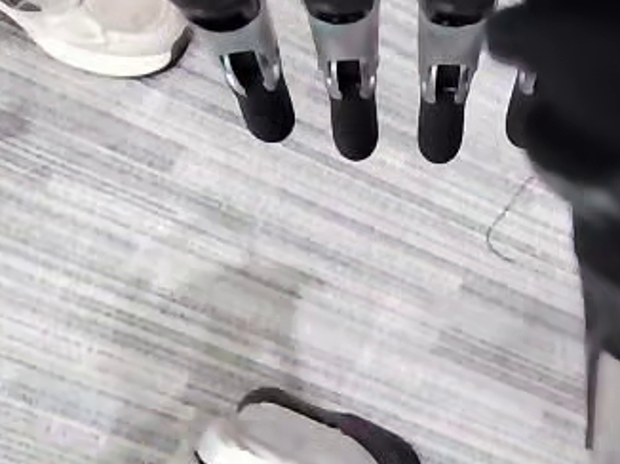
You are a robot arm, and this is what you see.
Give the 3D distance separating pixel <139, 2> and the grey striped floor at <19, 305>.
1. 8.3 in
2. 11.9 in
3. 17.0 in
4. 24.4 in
2
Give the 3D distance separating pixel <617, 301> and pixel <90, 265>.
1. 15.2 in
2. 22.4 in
2
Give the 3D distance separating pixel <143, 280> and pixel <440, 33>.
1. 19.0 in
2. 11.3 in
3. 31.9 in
1
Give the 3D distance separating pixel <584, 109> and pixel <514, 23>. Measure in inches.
0.5 in
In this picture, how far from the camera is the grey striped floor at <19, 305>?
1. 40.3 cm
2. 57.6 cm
2
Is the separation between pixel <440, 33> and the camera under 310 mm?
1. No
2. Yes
2
